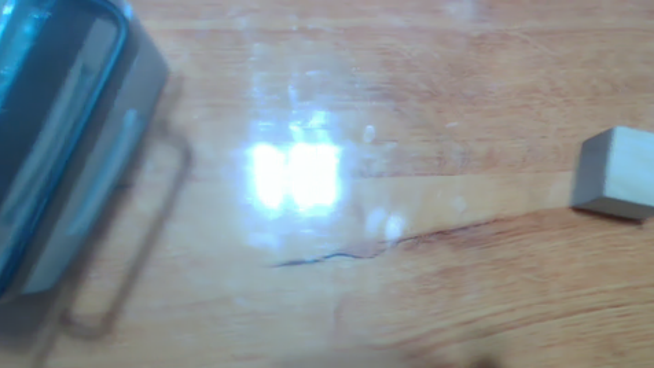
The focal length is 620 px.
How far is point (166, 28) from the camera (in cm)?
41.4
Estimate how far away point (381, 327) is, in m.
0.43
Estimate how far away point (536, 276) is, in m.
0.44
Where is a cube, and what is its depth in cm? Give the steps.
Pixel: (632, 159)
Opposite edges: (622, 216), (639, 131)
Apparent span = √((639 − 622)² + (216 − 131)²) = 87 px
Real span ≈ 5.9 cm
Depth = focal length × real span / apparent span = 620 × 5.9 / 87 = 42.0 cm
